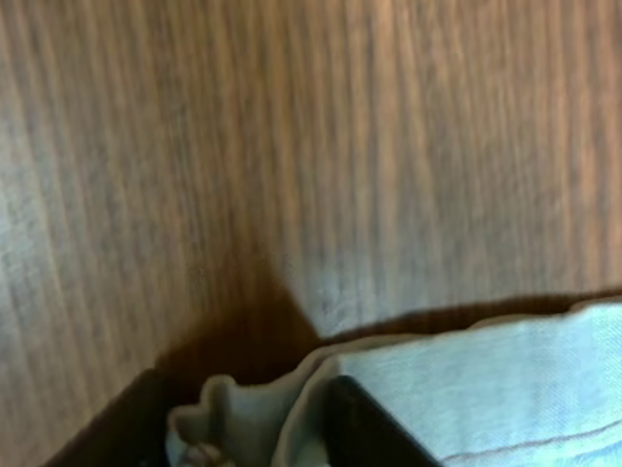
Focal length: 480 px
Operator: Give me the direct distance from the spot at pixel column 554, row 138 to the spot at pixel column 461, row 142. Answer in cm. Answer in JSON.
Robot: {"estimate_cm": 2.1}
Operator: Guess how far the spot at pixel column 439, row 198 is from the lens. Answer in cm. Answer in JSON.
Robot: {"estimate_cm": 10.4}
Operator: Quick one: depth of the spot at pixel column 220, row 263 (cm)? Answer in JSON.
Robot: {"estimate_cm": 9.4}
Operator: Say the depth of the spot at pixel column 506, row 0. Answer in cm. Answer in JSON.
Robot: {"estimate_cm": 10.0}
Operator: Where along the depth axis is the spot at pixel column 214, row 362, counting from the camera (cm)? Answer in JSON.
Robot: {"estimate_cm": 9.7}
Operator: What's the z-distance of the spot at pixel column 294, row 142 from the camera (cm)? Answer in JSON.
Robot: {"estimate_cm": 9.3}
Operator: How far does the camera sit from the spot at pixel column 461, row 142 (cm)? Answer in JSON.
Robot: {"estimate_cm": 10.3}
